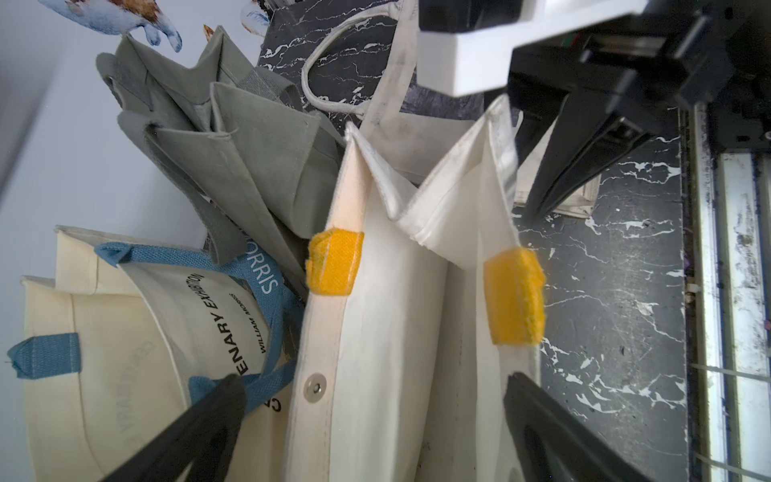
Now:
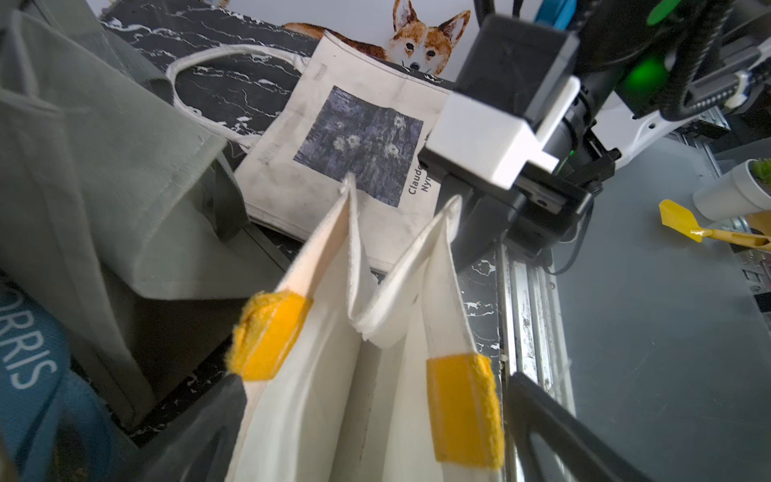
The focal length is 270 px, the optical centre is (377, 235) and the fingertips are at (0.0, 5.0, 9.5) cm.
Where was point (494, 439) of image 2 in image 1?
[531, 319]
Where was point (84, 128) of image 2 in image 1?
[252, 139]
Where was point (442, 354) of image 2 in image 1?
[494, 255]
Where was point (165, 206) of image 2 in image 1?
[296, 177]
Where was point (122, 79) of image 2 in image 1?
[260, 100]
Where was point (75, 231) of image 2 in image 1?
[257, 201]
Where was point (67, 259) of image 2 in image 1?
[260, 219]
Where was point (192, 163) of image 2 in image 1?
[305, 142]
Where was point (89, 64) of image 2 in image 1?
[245, 98]
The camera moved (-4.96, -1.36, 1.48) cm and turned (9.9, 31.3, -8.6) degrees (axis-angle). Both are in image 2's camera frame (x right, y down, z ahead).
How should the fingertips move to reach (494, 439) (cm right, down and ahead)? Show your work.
Same point in image 1: (531, 319)
Lens distortion: small
With the camera's turn undone = (531, 319) rotated by (-9.9, -31.3, 8.6) degrees = (358, 370)
Shift in x = 358 - 494 = -136 px
Pixels from centre = 358 - 377 = -19 px
Depth = (focal length · move right - pixels from centre · move ahead) / shift = (270 · (-4.96) - (-19) · 1.48) / (-136) = (-1339.2 - (-28.12)) / (-136) = -1311.08 / (-136) = 9.6 cm
Right of the camera ≈ 4.2 cm
Down from the camera ≈ 6.8 cm
From the fingertips = (right, down, depth) - fingertips = (4.2, 6.8, 9.6) - (0.0, 5.0, 9.5) = (4.2, 1.8, 0.1) cm
Between the fingers? maybe
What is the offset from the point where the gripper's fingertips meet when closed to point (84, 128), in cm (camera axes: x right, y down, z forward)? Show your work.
Same point in image 1: (252, 139)
Lens distortion: small
With the camera's turn undone = (252, 139) rotated by (-9.9, -31.3, 8.6) degrees = (26, 112)
Shift in x = 26 - 84 = -58 px
Pixels from centre = 26 - 377 = -351 px
Depth = (focal length · move right - pixels from centre · move ahead) / shift = (270 · (-4.96) - (-351) · 1.48) / (-58) = (-1339.2 - (-519.48)) / (-58) = -819.72 / (-58) = 14.1 cm
Right of the camera ≈ -15.3 cm
Down from the camera ≈ -5.3 cm
From the fingertips = (right, down, depth) - fingertips = (-15.3, -5.3, 14.1) - (0.0, 5.0, 9.5) = (-15.3, -10.3, 4.6) cm
Between the fingers? no
